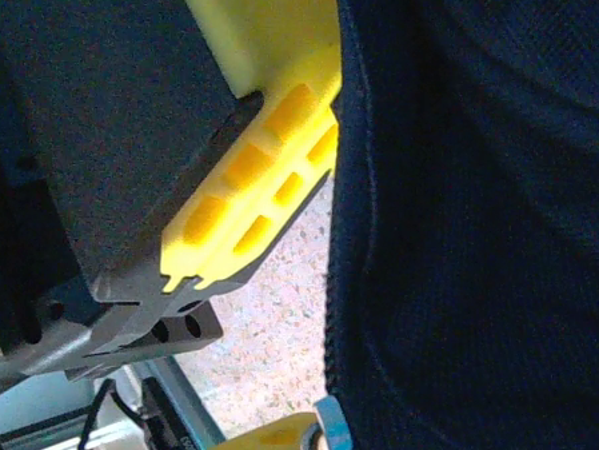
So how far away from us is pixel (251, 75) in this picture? Estimated at 3.0 inches.
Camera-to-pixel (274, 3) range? I'd estimate 3.2 inches.
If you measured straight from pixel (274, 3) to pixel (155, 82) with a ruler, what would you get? Approximately 0.9 inches.
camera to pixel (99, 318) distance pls 3.4 inches or so.
